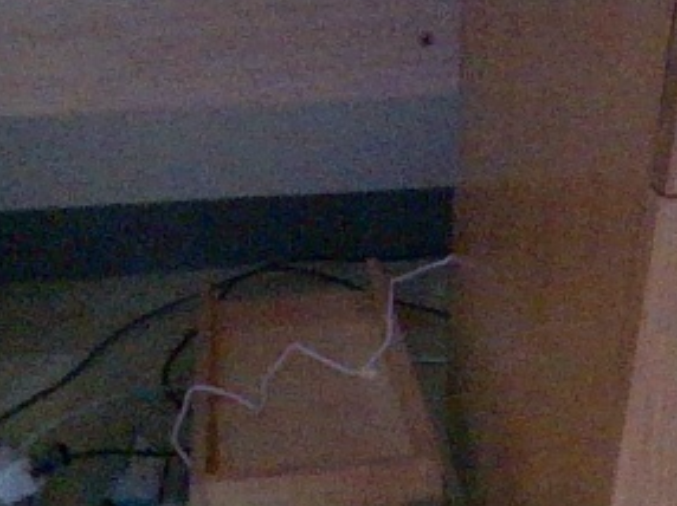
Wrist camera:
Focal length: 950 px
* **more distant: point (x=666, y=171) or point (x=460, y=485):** Point (x=460, y=485)
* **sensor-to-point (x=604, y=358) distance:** 49.5 centimeters
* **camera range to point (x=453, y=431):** 90.8 centimeters
